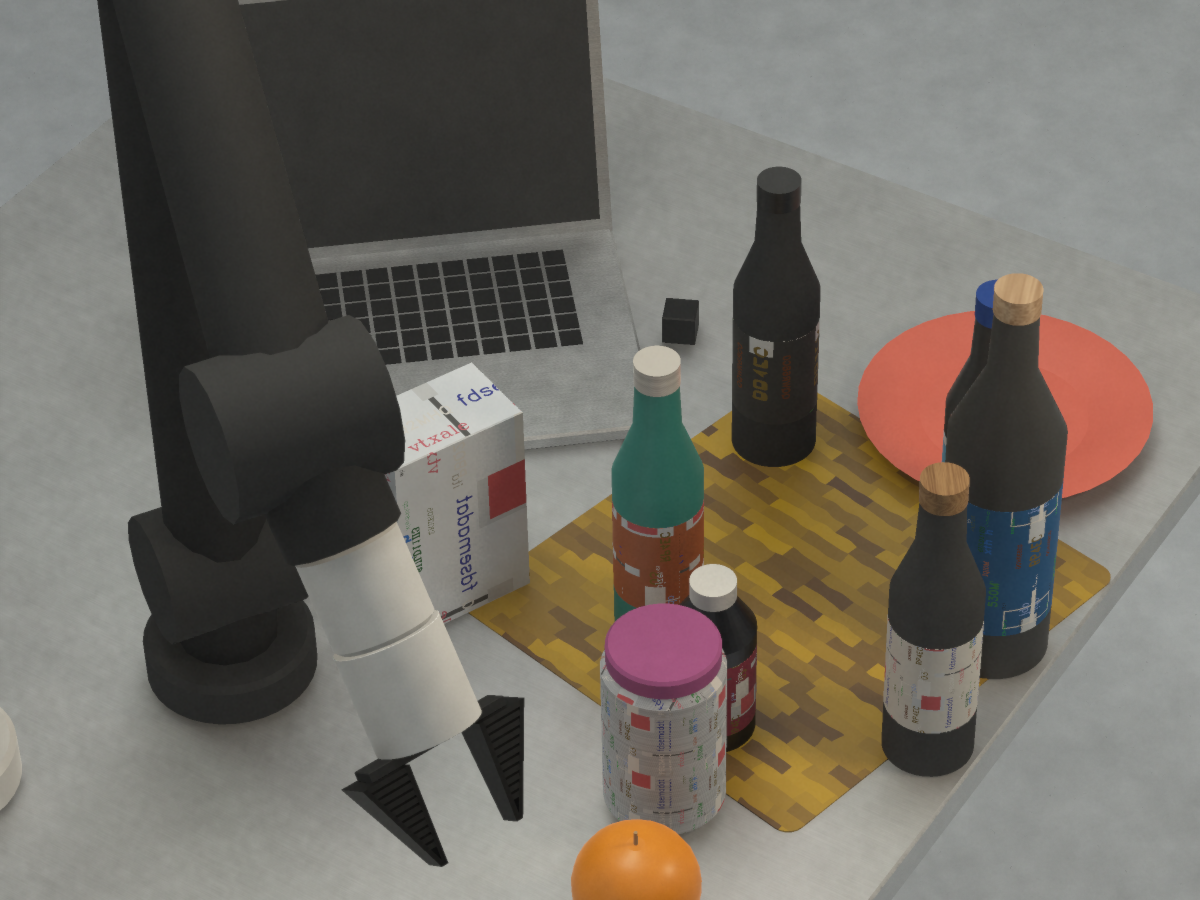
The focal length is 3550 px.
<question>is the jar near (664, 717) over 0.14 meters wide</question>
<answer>No</answer>
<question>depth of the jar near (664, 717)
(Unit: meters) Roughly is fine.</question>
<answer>Roughly 2.2 meters from the viewpoint.</answer>
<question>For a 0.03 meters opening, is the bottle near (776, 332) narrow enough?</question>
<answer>No</answer>
